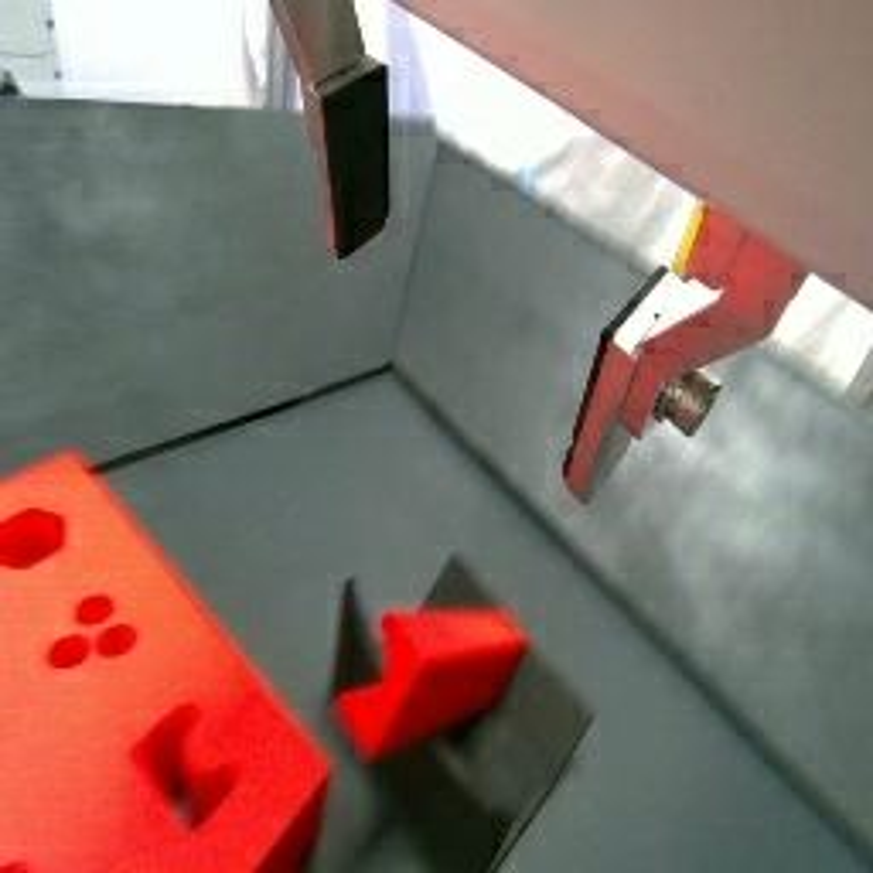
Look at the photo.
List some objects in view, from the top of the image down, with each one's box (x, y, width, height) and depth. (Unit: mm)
1. red block with holes: [0, 454, 331, 419], 236 mm
2. red plastic block: [334, 610, 191, 150], 224 mm

